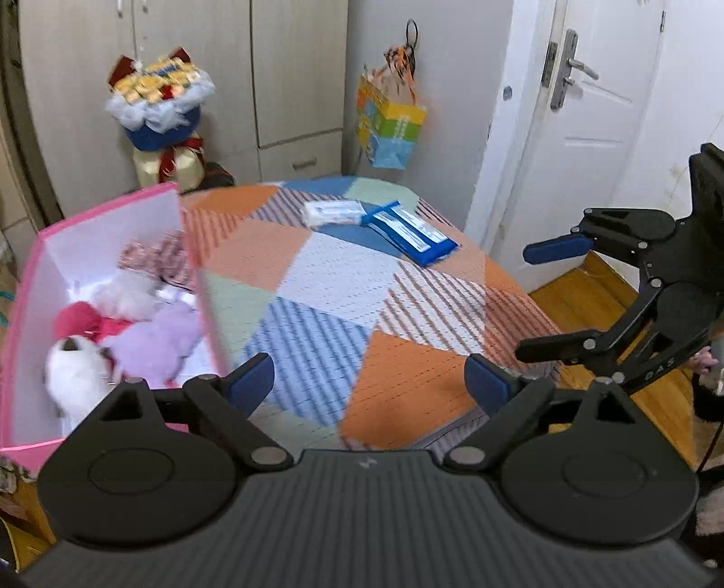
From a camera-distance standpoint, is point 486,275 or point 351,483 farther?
point 486,275

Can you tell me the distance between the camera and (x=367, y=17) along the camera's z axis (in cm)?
87.1

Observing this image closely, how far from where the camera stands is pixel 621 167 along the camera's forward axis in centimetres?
108.0

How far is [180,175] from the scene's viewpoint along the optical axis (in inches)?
28.98

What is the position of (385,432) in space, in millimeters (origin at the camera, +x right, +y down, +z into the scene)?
(18, 135, 275)

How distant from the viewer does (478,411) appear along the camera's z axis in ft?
0.972

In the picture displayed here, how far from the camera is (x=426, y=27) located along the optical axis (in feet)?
2.294

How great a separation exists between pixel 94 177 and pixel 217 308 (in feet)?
2.659

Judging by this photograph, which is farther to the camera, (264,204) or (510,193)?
(510,193)

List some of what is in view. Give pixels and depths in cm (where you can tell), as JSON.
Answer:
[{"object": "blue packet", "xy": [410, 232], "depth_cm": 45.7}, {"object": "table", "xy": [407, 290], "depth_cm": 40.6}, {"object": "white packet", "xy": [333, 211], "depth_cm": 47.5}, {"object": "white plush", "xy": [75, 376]}]

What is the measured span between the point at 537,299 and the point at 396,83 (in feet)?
3.310

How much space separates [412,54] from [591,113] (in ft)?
1.844

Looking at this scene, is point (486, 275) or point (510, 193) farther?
point (510, 193)

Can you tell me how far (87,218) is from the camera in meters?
0.298

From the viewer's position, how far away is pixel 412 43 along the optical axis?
2.509 ft

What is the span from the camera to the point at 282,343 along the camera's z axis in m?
0.335

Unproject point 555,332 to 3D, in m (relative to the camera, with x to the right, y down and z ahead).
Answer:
(0.238, 0.068, 0.372)

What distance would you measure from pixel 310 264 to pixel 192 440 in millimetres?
365
